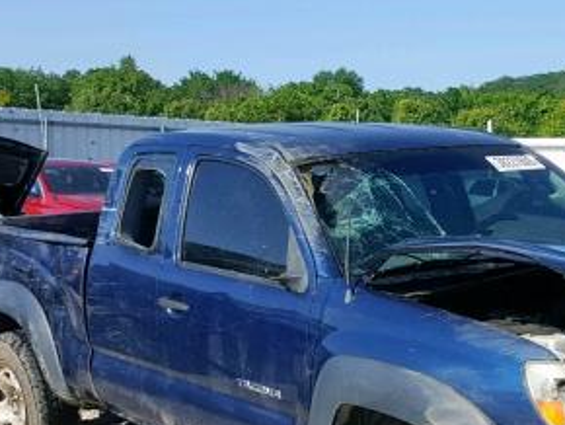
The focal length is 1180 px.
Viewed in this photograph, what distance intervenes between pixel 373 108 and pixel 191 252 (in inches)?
2497

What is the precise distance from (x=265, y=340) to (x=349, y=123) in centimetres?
156

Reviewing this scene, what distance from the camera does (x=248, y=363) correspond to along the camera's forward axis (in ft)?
16.2

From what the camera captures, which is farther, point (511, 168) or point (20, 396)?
point (20, 396)

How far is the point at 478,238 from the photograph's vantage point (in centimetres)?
464

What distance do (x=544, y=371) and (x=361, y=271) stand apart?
3.56 feet

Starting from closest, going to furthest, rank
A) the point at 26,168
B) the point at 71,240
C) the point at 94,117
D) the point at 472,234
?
the point at 472,234, the point at 71,240, the point at 26,168, the point at 94,117

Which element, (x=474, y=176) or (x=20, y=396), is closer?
(x=474, y=176)

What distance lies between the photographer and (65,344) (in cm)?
634

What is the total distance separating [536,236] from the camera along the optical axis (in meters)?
5.22

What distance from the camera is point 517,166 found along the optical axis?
564cm

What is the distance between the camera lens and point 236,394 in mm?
5040

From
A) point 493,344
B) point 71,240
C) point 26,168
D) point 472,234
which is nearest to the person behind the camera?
point 493,344

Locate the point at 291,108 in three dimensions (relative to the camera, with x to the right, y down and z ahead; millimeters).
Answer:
(542, -5893, 67882)

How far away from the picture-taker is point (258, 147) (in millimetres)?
5366

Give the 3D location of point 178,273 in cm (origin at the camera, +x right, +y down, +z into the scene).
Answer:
(-47, 28, 547)

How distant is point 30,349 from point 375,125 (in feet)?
7.88

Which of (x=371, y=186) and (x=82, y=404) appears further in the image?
(x=82, y=404)

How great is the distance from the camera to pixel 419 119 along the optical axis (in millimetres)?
66381

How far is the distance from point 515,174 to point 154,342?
73.9 inches

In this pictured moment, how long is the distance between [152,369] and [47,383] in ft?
4.00

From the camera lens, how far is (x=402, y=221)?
501cm

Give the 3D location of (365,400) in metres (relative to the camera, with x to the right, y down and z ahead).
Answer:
(0.30, 0.69, 4.27)
